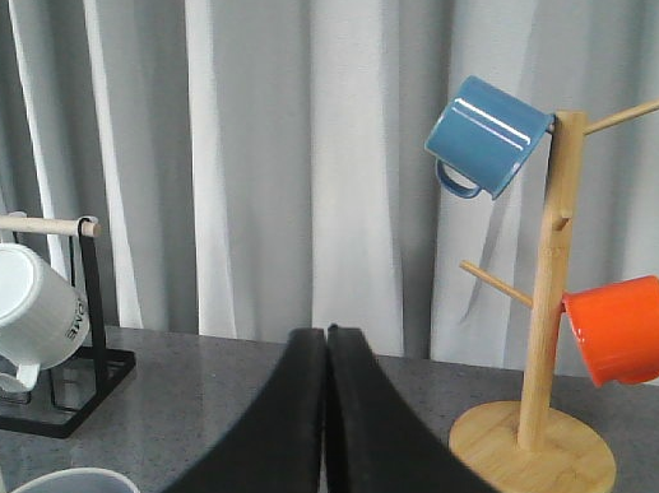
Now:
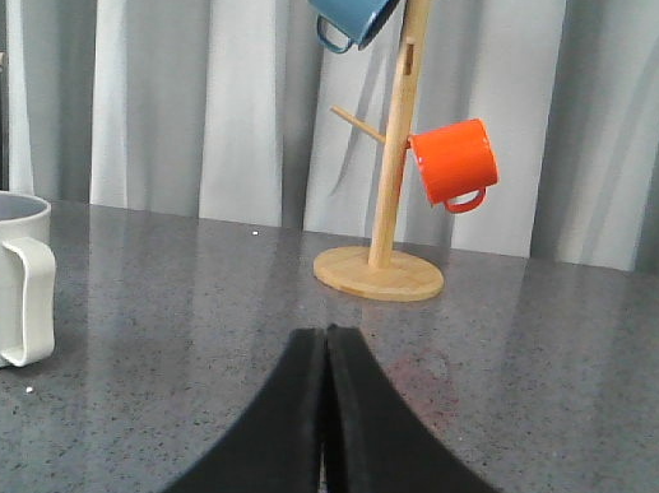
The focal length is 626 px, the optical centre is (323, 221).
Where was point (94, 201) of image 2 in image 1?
[204, 332]
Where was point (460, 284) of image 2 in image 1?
[638, 466]
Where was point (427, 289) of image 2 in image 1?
[599, 492]
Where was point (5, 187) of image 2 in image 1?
[114, 322]
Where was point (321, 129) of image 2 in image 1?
[445, 250]
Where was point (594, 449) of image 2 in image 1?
out of view
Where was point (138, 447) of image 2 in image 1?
out of view
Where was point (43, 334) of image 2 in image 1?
out of view
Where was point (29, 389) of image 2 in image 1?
out of view
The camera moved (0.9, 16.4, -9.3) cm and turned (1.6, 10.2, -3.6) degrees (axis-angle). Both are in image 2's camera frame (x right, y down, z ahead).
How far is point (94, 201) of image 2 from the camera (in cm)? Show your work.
Same point in image 1: (204, 332)
Lens distortion: small
Without the rotation = (204, 332) rotated by (-1.6, -10.2, 3.6) degrees = (74, 345)
Disparity in y = 345 - 201 = 144 px
Pixels from centre = 345 - 221 = 124 px
Depth = (focal length * move down - pixels from centre * move ahead) / disparity = (626 * 16.4 - 124 * (-9.3)) / 144 = (10266.4 - (-1153.2)) / 144 = 11419.6 / 144 = 79.3 cm
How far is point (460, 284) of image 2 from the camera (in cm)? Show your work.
Same point in image 1: (638, 466)
Lens distortion: small
Without the rotation = (638, 466) rotated by (-1.6, -10.2, 3.6) degrees = (496, 484)
Disparity in y = 484 - 284 = 200 px
Pixels from centre = 484 - 221 = 263 px
Depth = (focal length * move down - pixels from centre * move ahead) / disparity = (626 * 16.4 - 263 * (-9.3)) / 200 = (10266.4 - (-2445.9)) / 200 = 12712.3 / 200 = 63.6 cm
